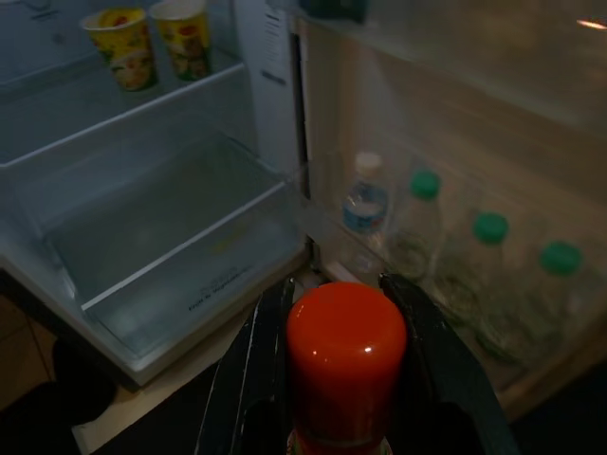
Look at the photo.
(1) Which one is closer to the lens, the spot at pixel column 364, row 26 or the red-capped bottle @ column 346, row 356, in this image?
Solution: The red-capped bottle @ column 346, row 356.
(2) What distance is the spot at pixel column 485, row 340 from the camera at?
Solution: About 39.3 cm.
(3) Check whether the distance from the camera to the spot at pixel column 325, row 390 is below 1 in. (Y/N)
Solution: N.
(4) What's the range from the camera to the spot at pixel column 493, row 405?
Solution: About 6.3 cm.
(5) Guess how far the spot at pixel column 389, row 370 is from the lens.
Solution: About 7.2 cm.
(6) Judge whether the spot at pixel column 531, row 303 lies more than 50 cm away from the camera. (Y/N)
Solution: N.
